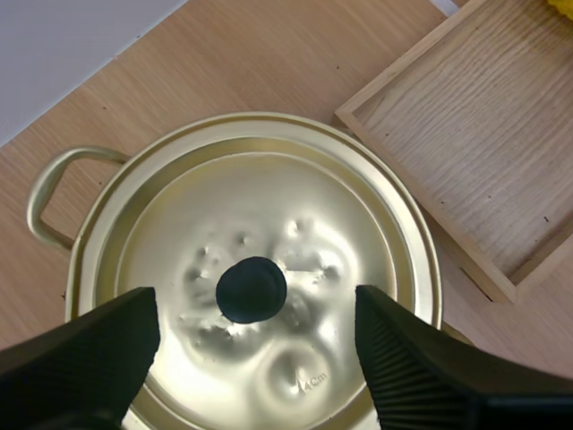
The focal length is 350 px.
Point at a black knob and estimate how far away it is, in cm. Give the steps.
Pixel: (251, 289)
Edge pixels: (243, 260), (258, 320)
Size in the image = √((258 − 243)² + (320 − 260)²) = 62 px
True size ≈ 2.4 cm
Distance from the camera = focal length × true size / size in the image = 350 × 2.4 / 62 = 13.5 cm
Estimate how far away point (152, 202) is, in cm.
16.8
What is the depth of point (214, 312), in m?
0.15
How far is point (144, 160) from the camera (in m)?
0.17
